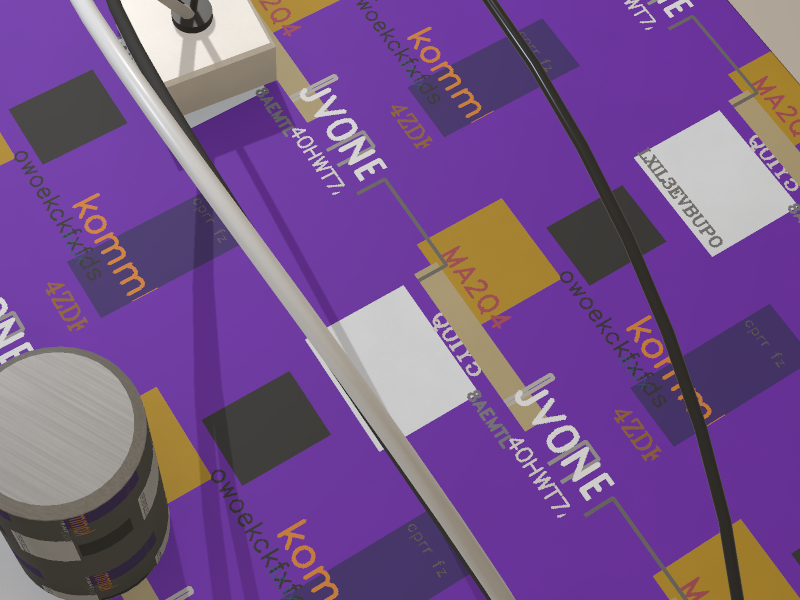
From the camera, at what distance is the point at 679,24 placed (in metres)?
0.794

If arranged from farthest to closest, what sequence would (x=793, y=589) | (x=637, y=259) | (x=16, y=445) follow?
(x=793, y=589) > (x=16, y=445) > (x=637, y=259)

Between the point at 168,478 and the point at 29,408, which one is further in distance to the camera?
the point at 168,478

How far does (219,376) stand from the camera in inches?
27.43

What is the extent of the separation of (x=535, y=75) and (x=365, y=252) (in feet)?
0.964

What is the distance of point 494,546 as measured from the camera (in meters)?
0.671

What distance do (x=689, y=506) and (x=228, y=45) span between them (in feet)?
0.983

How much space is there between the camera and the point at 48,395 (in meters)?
0.559

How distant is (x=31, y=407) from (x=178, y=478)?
130 millimetres

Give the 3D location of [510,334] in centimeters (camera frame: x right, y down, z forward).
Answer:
(5.1, 1.6, 71.4)

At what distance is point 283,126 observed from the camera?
0.754m

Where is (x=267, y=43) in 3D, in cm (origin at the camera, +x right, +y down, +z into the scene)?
(-6.2, -12.1, 73.5)

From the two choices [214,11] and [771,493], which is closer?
[771,493]

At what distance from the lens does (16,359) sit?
1.855ft

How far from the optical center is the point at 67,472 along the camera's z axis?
21.53 inches

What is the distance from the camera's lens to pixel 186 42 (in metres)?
0.733

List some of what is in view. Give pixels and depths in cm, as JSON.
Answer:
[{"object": "can", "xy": [78, 475], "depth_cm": 54.6}]

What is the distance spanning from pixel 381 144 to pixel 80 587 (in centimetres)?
25.9
